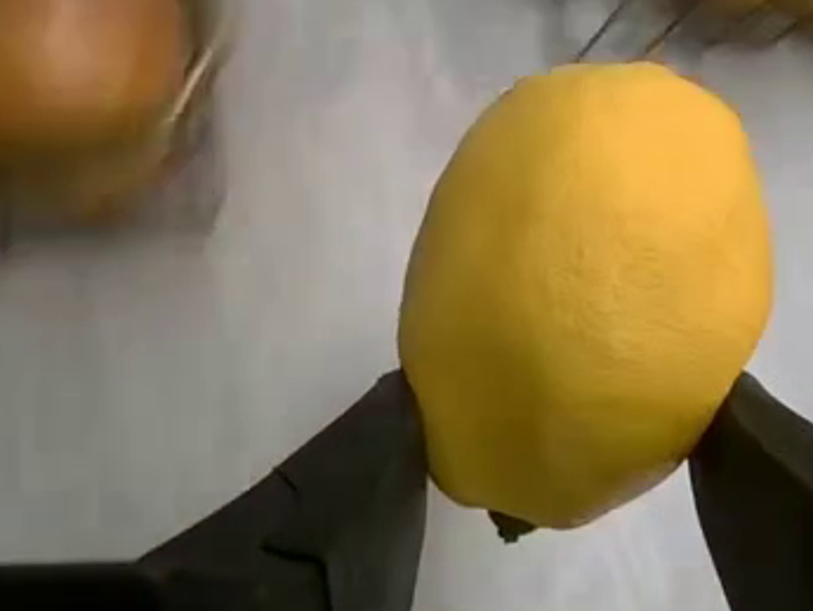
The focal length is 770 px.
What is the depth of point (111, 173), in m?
0.21
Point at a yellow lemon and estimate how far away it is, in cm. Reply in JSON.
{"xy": [587, 286], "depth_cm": 8.4}
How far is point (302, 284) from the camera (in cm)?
24.2
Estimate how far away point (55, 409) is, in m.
0.22
